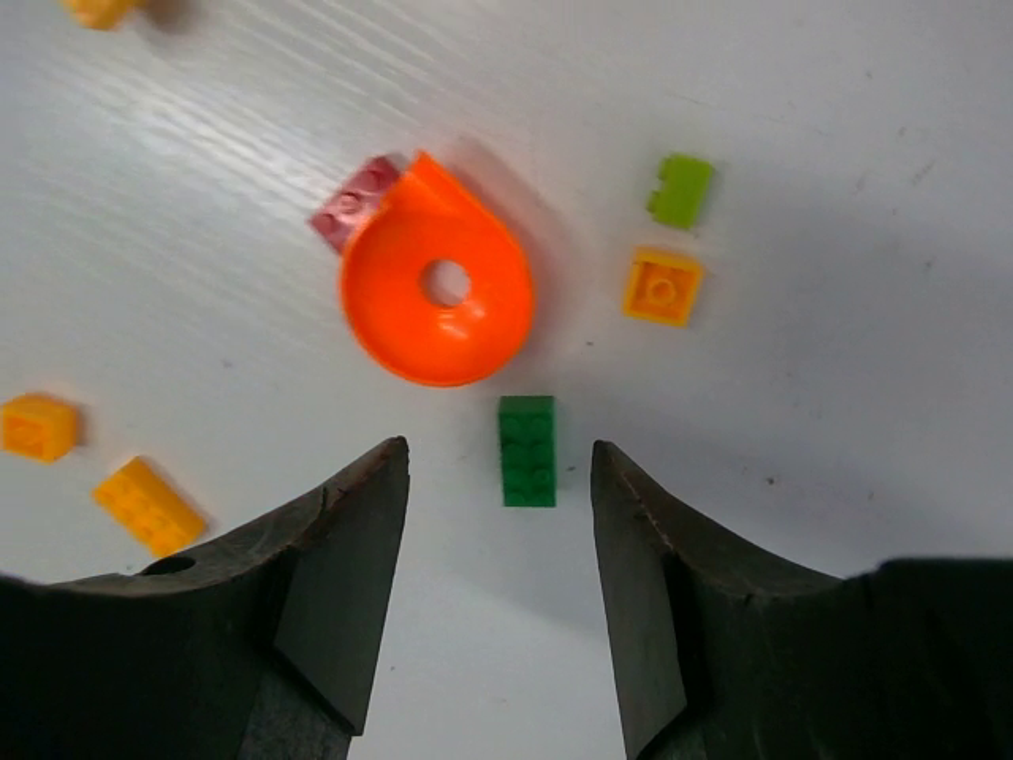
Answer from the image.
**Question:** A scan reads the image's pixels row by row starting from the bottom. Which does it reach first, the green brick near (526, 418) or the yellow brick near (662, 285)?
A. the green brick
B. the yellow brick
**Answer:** A.

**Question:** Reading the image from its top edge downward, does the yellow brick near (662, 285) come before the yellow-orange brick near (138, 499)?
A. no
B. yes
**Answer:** B.

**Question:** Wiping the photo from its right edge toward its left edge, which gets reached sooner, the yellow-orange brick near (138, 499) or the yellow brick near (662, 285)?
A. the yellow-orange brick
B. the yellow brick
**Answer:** B.

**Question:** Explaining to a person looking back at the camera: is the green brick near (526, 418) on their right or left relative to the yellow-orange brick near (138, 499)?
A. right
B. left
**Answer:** B.

